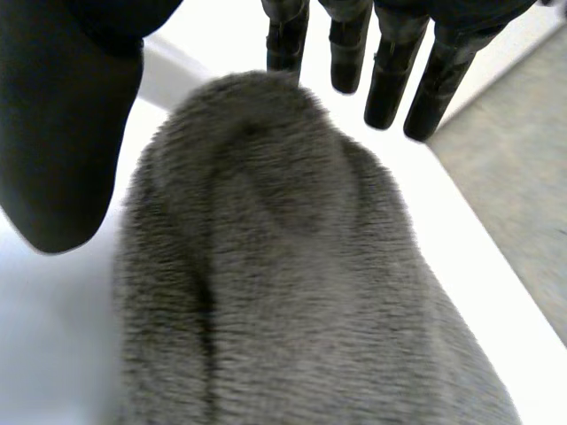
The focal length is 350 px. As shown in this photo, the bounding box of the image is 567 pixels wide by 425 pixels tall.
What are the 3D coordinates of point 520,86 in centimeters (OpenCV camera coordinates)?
(50.7, -26.0, 72.9)

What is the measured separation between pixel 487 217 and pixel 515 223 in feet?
0.171

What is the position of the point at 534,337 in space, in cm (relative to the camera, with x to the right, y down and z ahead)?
(34.8, 17.6, 47.4)

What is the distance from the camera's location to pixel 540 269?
1.962 feet

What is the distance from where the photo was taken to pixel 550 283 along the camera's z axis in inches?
22.84

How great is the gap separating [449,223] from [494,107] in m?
0.376

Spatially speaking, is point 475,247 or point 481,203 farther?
point 481,203

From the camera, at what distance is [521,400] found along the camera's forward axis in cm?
33.4

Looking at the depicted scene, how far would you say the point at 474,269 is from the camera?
0.494 meters

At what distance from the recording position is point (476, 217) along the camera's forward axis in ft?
2.322

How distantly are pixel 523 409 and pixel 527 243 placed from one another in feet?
1.292

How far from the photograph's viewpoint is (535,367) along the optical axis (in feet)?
1.345

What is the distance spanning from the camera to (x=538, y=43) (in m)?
0.721

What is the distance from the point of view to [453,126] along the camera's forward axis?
0.828 m

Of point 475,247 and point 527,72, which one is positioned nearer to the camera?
point 475,247

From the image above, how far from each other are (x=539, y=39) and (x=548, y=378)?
2.193 ft

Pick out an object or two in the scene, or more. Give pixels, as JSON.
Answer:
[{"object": "towel", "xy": [291, 293]}]
